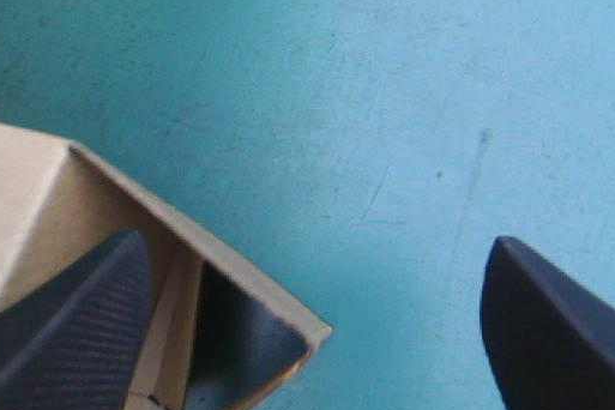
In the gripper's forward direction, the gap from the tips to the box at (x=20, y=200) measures 6.9 cm.
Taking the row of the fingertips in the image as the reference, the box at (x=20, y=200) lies above it.
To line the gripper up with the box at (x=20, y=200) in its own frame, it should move 9.5 cm to the left and 2.0 cm down.
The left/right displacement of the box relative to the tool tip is 9.5 cm to the left.
